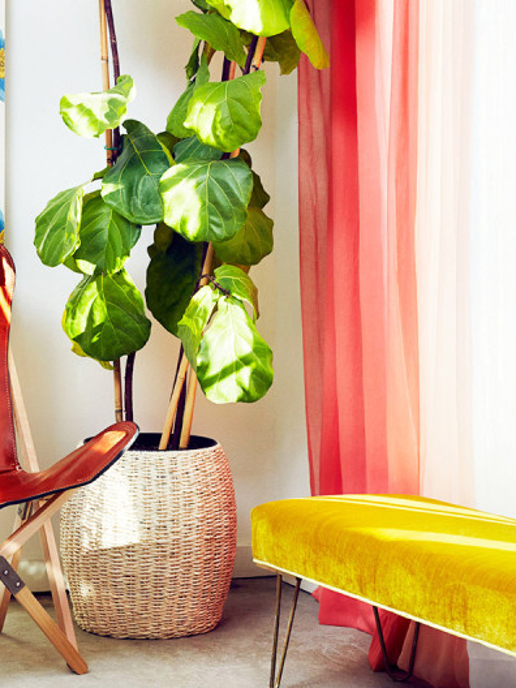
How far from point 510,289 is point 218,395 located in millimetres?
721

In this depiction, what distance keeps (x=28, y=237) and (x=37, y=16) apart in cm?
65

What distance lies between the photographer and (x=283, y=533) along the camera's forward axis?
2113 mm

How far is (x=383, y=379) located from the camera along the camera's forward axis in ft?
8.22

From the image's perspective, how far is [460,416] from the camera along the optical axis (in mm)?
2174

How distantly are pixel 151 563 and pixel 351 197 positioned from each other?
102 centimetres

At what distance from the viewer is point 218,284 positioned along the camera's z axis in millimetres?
2585

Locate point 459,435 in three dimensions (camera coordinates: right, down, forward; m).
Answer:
(0.41, 0.19, 2.20)

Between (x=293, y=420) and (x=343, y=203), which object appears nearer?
(x=343, y=203)

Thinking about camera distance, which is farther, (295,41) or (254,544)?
(295,41)

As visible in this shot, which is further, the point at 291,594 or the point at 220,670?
the point at 291,594

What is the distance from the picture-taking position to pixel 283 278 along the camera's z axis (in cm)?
337

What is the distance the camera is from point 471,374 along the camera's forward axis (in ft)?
7.06

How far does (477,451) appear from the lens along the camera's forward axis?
7.18 feet

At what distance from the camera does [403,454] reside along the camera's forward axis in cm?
239

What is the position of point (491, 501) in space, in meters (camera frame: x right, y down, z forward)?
(0.48, 0.32, 2.18)

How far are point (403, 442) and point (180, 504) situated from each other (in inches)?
23.5

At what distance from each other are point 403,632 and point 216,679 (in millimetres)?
422

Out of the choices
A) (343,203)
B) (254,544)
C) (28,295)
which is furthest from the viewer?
(28,295)

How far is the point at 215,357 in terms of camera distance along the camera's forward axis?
2.45 meters

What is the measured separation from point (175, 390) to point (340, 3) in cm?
108

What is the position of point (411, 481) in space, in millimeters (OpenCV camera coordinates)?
(340, 305, 2382)

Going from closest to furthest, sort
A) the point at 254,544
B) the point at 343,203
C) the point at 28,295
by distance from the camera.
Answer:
the point at 254,544 < the point at 343,203 < the point at 28,295
